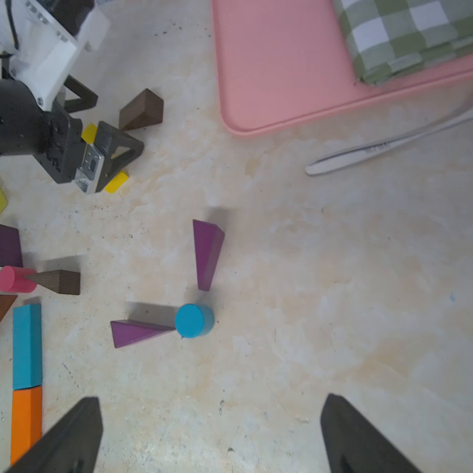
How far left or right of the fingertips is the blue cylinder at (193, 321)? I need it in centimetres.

About 1.9 centimetres left.

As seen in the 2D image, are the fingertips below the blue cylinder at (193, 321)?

Yes.

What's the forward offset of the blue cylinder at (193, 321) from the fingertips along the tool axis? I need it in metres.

The blue cylinder at (193, 321) is 0.123 metres ahead.

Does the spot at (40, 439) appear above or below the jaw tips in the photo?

In the photo, the spot at (40, 439) is below the jaw tips.

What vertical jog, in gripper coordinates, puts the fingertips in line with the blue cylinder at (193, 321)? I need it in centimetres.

The gripper should go 7.0 centimetres down.

